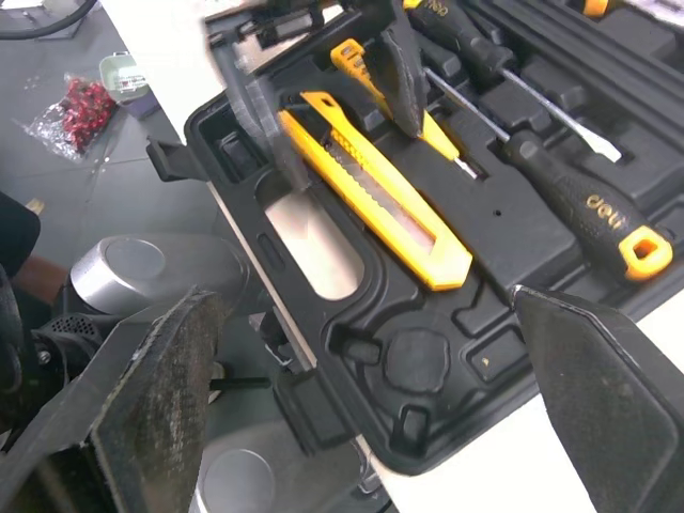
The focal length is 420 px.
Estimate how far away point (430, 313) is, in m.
0.19
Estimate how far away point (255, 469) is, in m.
0.32
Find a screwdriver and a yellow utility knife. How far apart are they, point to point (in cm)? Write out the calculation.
Screwdriver: pixel (613, 232), depth ~ 17.1 cm
Yellow utility knife: pixel (359, 173), depth ~ 21.8 cm
Gap across the image ~ 10.8 cm
Depth gap = 21.8 - 17.1 = 4.7 cm
Total distance = sqrt(gap across the image**2 + depth gap**2) = sqrt(10.8**2 + 4.7**2) = 11.8 cm
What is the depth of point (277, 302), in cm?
20.9
